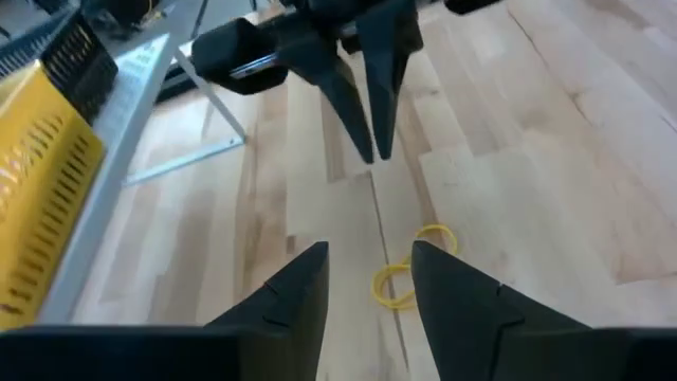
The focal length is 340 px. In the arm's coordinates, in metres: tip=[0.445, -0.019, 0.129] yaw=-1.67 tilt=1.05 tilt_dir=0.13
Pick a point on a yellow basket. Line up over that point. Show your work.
Yellow basket: pixel (50, 144)
Where the gripper would land: (440, 352)
Offset right in the image ≈ -0.172 m
Offset up in the image ≈ 0.083 m
Image right, in the arm's axes = (cos(yaw), sin(yaw)) = (cos(-1.67), sin(-1.67)) = (-0.099, -0.995)
Image up, in the arm's axes = (-sin(yaw), cos(yaw)) = (0.995, -0.099)
Move = offset right × image right + offset up × image up = -0.172 × (-0.099, -0.995) + 0.083 × (0.995, -0.099) = (0.100, 0.163) m
New position = tip + move = (0.445, -0.019) + (0.100, 0.163) = (0.545, 0.144) m
Length of the move = √(0.100² + 0.163²) = 0.191 m
Lined up already (within 0.02 m)? 0.191 ≥ 0.02, so no
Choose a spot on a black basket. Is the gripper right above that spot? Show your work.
Black basket: pixel (61, 42)
Where the gripper would land: (440, 352)
Offset right in the image ≈ -0.213 m
Offset up in the image ≈ 0.187 m
Image right, in the arm's axes = (cos(yaw), sin(yaw)) = (cos(-1.67), sin(-1.67)) = (-0.099, -0.995)
Image up, in the arm's axes = (-sin(yaw), cos(yaw)) = (0.995, -0.099)
Move = offset right × image right + offset up × image up = -0.213 × (-0.099, -0.995) + 0.187 × (0.995, -0.099) = (0.207, 0.193) m
New position = tip + move = (0.445, -0.019) + (0.207, 0.193) = (0.652, 0.174) m
Length of the move = √(0.207² + 0.193²) = 0.283 m
Lined up (within 0.02 m)? 0.283 ≥ 0.02, so no
